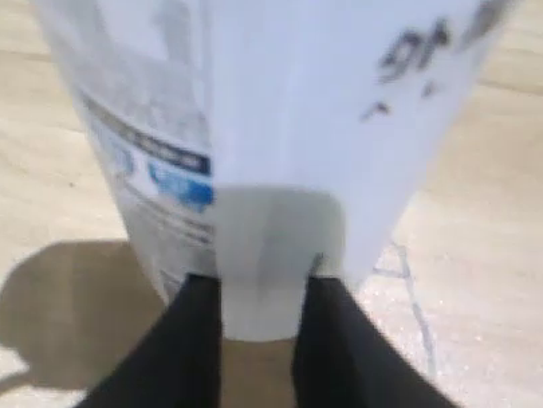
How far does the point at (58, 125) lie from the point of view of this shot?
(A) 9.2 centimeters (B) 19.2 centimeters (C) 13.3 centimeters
(B) 19.2 centimeters
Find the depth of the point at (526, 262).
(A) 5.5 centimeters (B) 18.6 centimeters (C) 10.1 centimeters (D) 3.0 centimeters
(B) 18.6 centimeters
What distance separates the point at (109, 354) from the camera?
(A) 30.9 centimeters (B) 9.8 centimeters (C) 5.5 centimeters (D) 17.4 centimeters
(D) 17.4 centimeters
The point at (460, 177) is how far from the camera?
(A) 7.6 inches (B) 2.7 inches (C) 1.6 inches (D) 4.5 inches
(A) 7.6 inches
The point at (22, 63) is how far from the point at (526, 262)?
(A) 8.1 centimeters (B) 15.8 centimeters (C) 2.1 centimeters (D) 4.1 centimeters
(B) 15.8 centimeters
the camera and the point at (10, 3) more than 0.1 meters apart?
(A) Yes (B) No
(A) Yes
